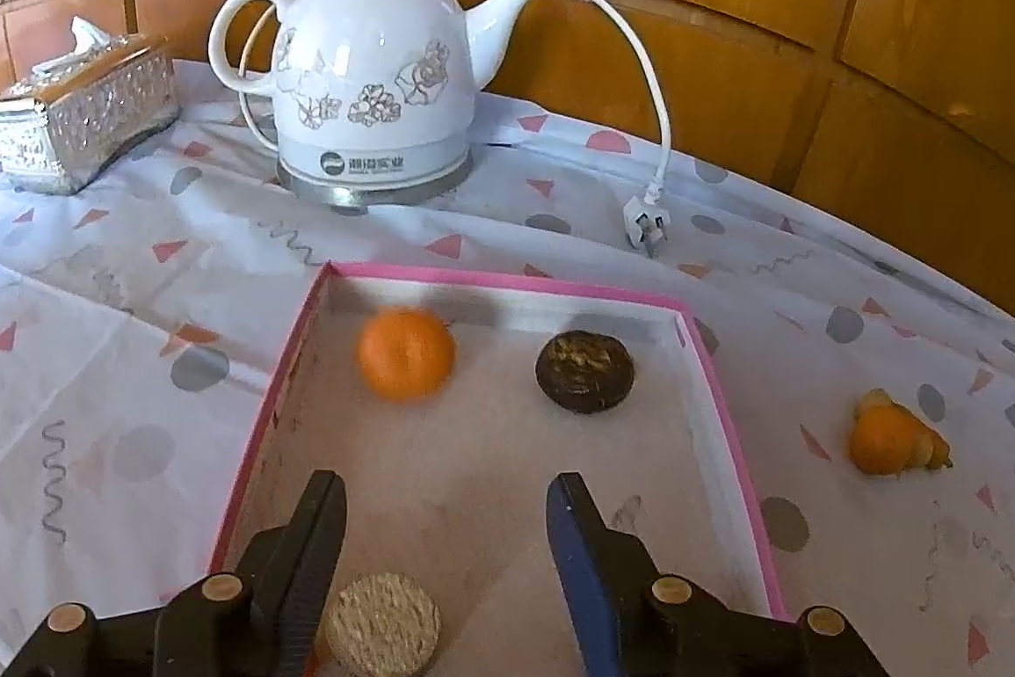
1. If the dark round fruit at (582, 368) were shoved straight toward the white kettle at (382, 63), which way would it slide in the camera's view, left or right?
left
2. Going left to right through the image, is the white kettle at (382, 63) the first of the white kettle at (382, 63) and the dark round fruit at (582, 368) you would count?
yes
